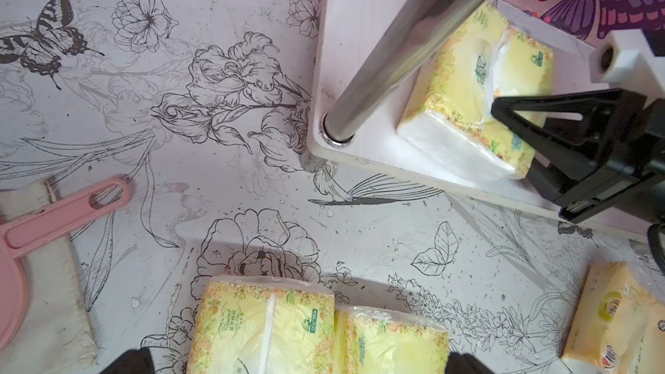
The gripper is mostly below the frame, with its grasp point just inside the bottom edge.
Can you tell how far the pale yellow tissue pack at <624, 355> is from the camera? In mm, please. about 306 mm
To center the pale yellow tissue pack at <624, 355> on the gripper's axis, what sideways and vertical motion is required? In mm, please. right 317 mm, down 184 mm
